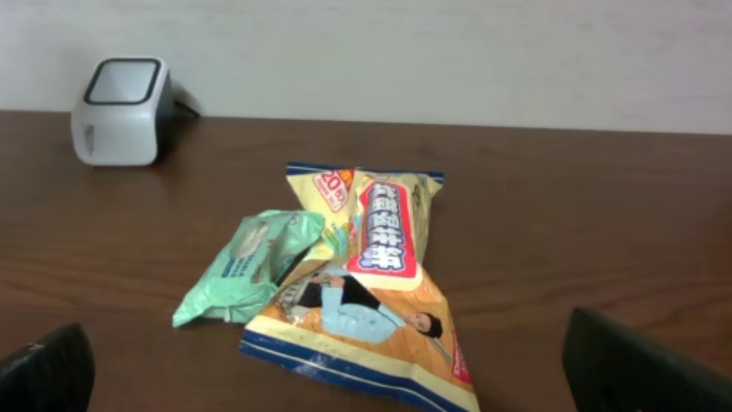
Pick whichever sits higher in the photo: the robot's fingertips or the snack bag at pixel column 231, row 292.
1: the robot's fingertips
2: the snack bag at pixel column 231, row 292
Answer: 2: the snack bag at pixel column 231, row 292
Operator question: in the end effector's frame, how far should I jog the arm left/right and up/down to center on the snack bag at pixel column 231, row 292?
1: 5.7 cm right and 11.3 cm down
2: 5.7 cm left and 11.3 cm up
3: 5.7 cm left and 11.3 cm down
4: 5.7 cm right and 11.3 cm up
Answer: 3: 5.7 cm left and 11.3 cm down
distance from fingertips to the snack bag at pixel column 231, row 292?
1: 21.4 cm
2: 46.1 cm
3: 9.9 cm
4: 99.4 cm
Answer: 1: 21.4 cm
